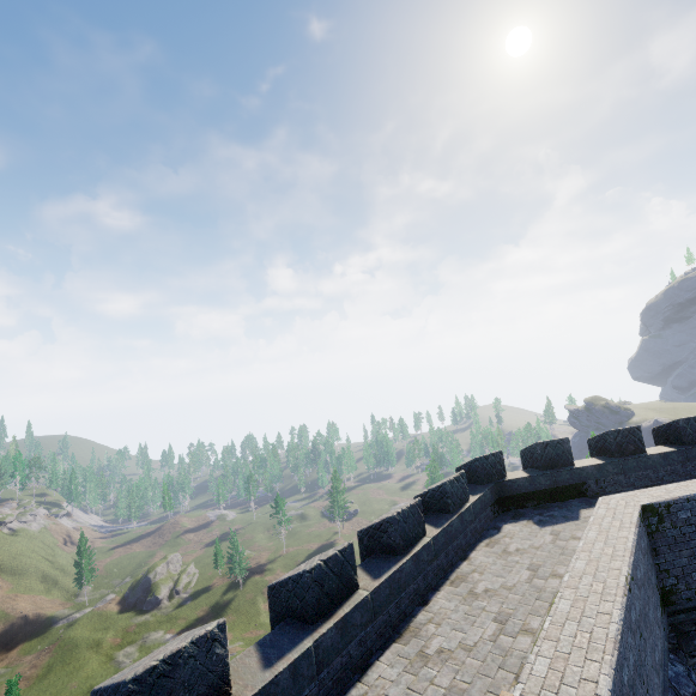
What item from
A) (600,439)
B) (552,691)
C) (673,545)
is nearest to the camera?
(552,691)

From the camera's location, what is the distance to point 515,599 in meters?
8.48

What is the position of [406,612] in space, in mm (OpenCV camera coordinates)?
(1283, 5748, 8450)

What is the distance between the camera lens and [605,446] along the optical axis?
14922 millimetres

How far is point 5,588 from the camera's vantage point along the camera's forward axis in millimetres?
72158

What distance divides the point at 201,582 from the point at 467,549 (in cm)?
8129

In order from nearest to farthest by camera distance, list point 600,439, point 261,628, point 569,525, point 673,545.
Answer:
1. point 673,545
2. point 569,525
3. point 600,439
4. point 261,628

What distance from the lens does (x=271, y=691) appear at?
5677mm

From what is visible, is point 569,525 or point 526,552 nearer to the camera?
point 526,552

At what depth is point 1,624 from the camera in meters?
64.5

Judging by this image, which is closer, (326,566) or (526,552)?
(326,566)

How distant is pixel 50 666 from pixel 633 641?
3097 inches

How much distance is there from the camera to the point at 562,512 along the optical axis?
1285cm

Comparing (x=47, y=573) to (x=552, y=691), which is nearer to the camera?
(x=552, y=691)

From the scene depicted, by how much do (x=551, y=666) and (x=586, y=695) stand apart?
1.76ft

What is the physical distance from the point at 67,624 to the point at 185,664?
8587 centimetres

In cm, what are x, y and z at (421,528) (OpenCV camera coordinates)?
(187, 462, 987)

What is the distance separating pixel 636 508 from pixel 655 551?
1275 mm

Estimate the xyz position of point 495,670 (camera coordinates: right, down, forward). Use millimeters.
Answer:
(2505, 5467, 6610)

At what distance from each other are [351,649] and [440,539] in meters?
3.85

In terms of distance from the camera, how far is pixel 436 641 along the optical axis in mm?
7554

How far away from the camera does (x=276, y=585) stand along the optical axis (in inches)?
293

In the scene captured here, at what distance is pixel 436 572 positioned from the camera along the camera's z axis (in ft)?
31.7
